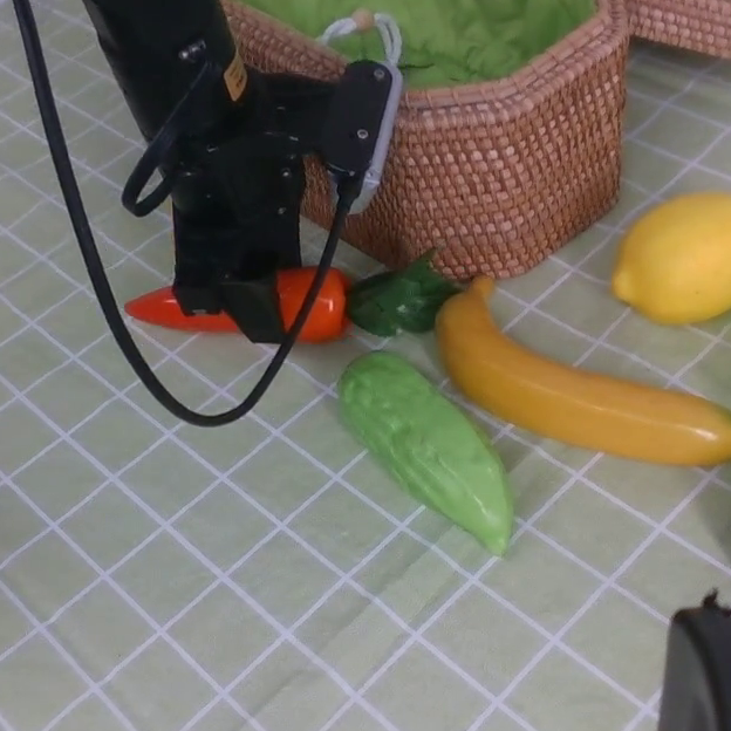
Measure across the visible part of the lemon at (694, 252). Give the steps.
Actual size ≈ 6.8 cm
Edge pixels: (694, 193), (694, 321)
Size in pixels = 321 − 193 = 128 px
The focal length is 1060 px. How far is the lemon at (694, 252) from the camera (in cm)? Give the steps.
Depth = focal length × actual size / size in pixels = 1060 × 6.8 / 128 = 56.3 cm
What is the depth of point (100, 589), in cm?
54.0
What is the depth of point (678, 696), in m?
0.100
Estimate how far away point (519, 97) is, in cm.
54.4
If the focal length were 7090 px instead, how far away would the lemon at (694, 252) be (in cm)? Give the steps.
Depth = focal length × actual size / size in pixels = 7090 × 6.8 / 128 = 376.7 cm
